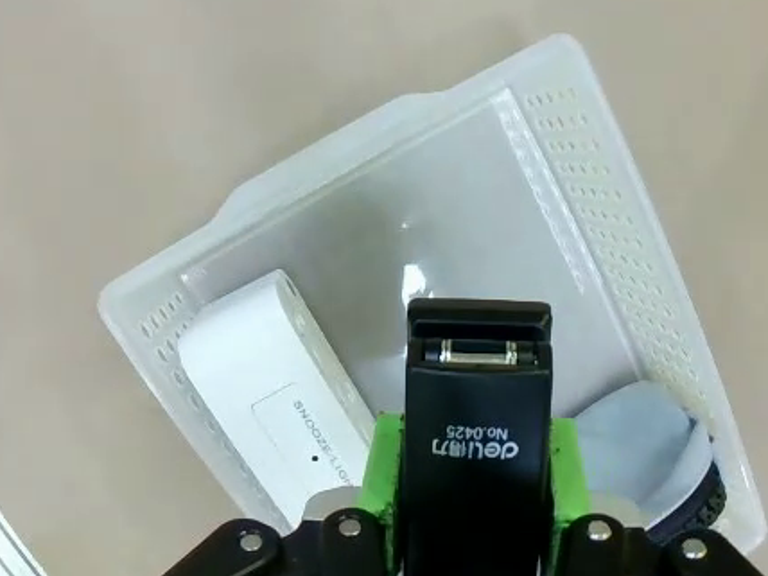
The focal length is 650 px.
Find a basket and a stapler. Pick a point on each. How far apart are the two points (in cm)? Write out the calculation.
Basket: pixel (582, 162), depth: about 28.3 cm
Stapler: pixel (476, 390), depth: about 11.2 cm
Difference across the image: about 8.8 cm
Depth difference = 28.3 - 11.2 = 17.1 cm
Total distance = sqrt(difference across the image^2 + depth difference^2) = sqrt(8.8^2 + 17.1^2) = 19.2 cm
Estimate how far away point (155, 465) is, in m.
0.319
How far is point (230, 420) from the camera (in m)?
0.246
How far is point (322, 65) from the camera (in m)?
0.298
